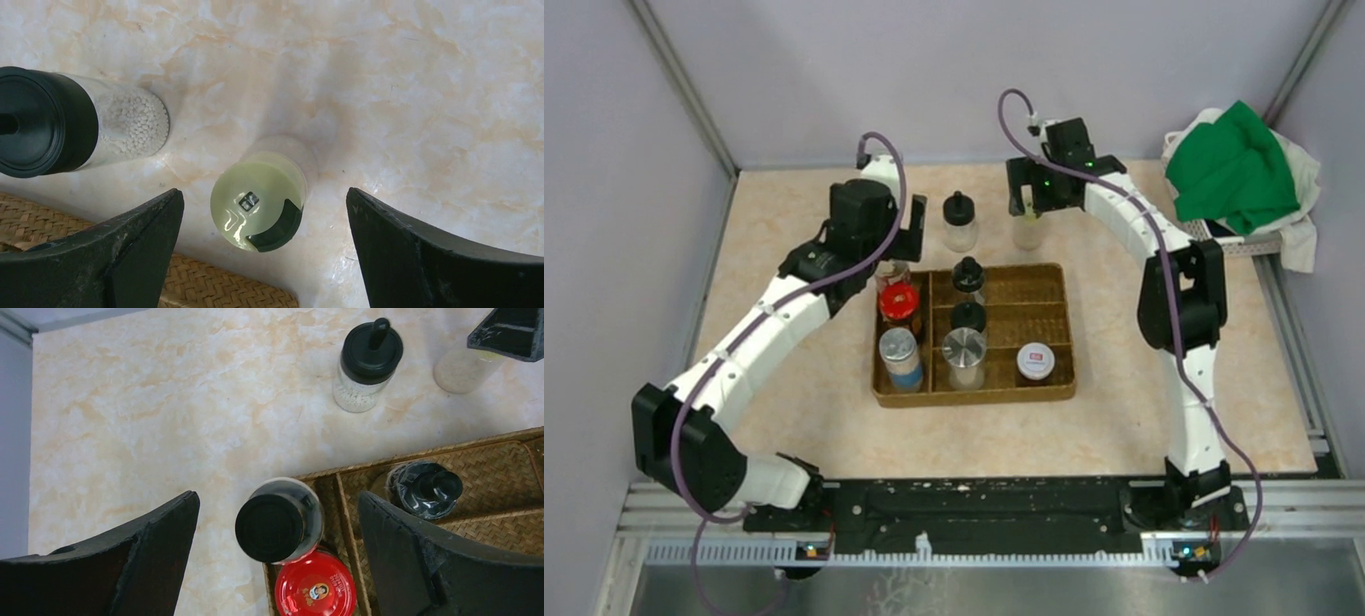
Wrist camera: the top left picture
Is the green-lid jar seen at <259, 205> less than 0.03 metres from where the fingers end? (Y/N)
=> Y.
